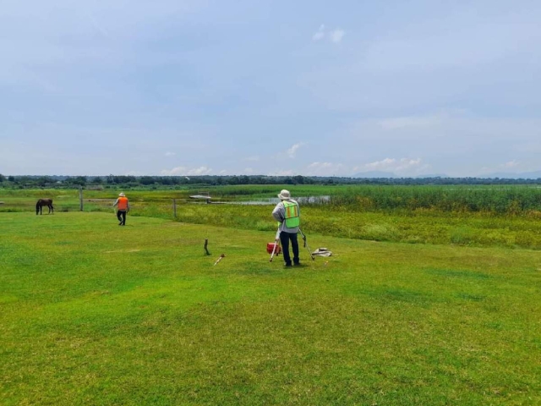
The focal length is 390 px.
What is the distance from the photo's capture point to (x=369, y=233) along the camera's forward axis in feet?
54.2

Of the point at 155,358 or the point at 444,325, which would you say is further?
the point at 444,325

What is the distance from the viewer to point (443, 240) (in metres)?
15.1

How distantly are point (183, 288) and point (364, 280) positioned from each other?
145 inches

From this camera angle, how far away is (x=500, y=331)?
5461 millimetres

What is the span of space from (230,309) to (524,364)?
396cm

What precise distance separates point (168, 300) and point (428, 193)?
111 feet

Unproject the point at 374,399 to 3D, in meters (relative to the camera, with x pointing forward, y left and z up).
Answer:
(3.78, -0.99, -1.88)

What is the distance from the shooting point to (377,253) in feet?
39.0

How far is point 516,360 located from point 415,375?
4.40 ft

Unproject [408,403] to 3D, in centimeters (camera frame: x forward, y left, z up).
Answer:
(372, -130, -188)

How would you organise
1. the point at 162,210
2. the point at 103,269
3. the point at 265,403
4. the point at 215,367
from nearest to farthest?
1. the point at 265,403
2. the point at 215,367
3. the point at 103,269
4. the point at 162,210

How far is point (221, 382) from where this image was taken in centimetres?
407

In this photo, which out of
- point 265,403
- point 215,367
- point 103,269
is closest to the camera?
point 265,403

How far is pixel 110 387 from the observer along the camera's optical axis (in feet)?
13.0

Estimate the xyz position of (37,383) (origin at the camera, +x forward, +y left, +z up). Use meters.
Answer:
(4.02, 2.37, -1.84)

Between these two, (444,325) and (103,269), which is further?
(103,269)

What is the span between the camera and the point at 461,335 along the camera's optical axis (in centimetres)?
530

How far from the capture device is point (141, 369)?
4.32 m

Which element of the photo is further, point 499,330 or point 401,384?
point 499,330

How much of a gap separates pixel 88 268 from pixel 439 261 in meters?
8.85

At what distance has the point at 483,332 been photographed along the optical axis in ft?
17.7

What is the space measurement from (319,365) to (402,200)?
3286 centimetres
